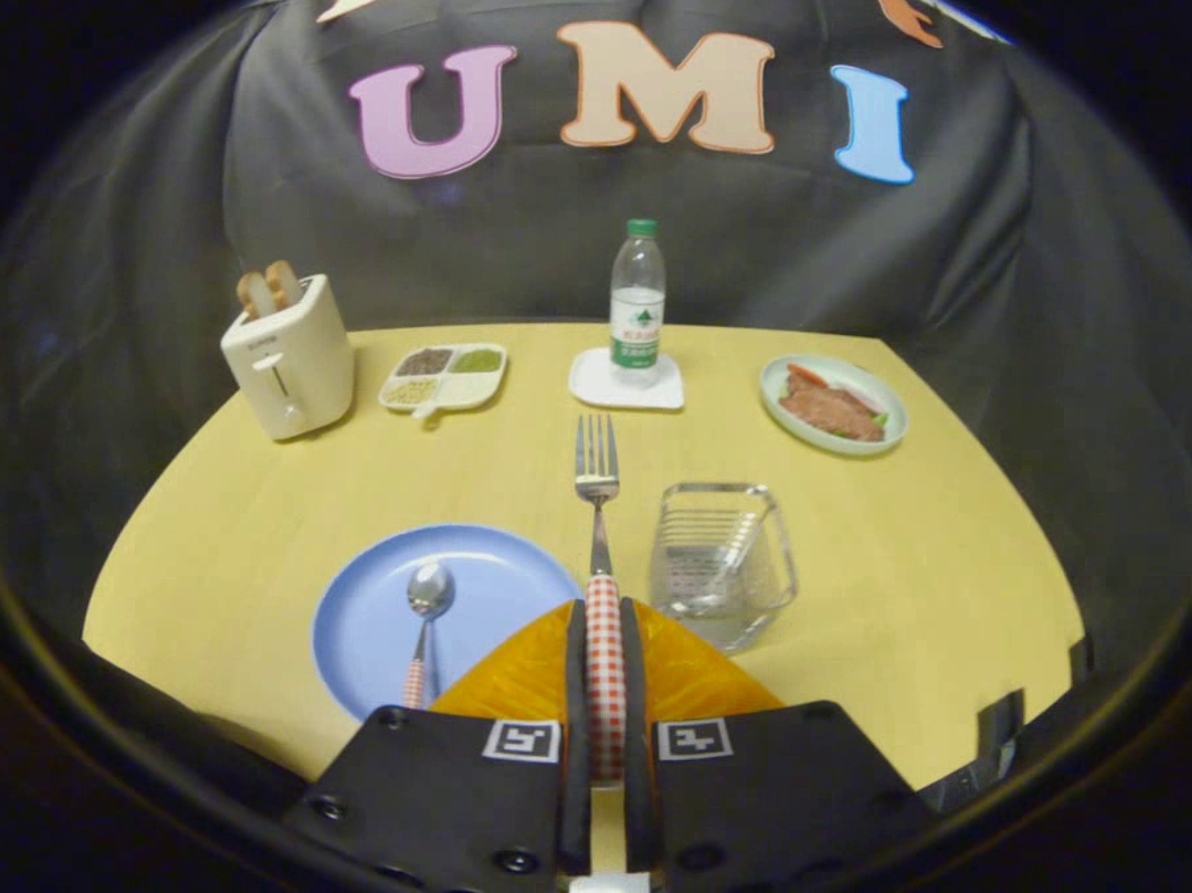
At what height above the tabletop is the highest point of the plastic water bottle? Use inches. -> 8.7 inches.
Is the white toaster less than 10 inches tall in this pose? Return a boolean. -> True
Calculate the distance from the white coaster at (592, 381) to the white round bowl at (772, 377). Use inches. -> 9.1 inches.
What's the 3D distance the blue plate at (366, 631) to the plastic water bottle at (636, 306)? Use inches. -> 17.4 inches.
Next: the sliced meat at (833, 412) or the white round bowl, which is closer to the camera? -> The sliced meat.
